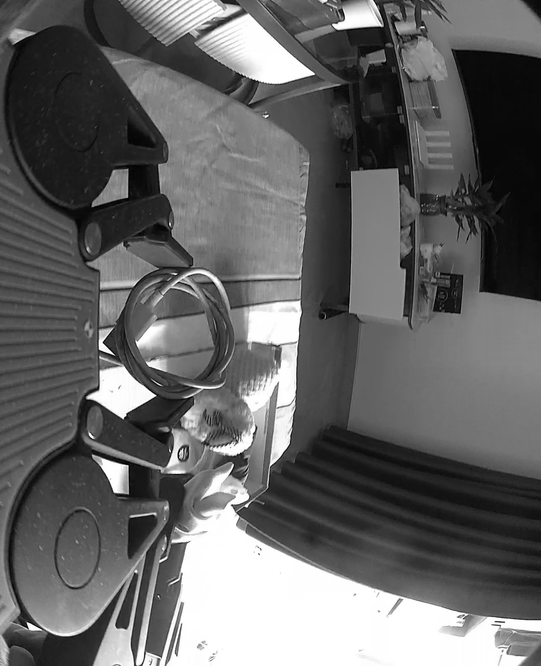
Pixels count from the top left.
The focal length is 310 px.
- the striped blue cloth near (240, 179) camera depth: 31.9 cm.
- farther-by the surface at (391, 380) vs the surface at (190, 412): 108.4 cm.
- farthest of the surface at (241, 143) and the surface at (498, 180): The surface at (498, 180).
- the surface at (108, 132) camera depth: 5.5 cm.
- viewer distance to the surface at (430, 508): 91.2 cm.
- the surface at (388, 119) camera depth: 88.5 cm.
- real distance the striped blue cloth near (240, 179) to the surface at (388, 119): 101.8 cm.
